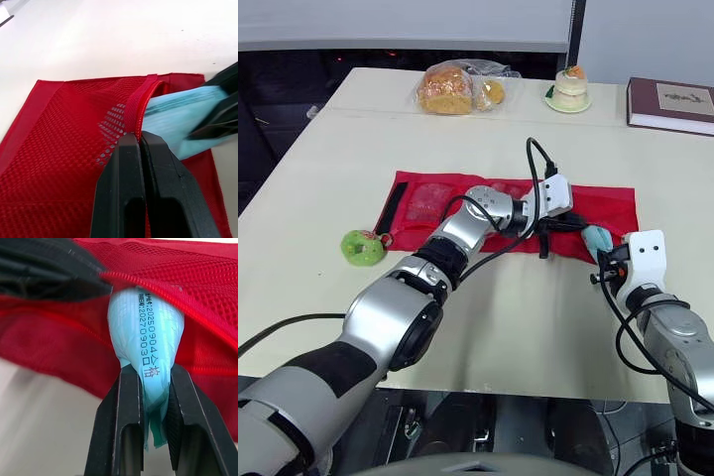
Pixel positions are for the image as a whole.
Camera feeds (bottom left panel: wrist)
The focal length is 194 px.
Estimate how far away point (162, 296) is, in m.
0.088
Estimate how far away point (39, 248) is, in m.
0.085
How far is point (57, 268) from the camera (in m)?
0.087
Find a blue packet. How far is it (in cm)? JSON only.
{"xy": [147, 317], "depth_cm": 8.3}
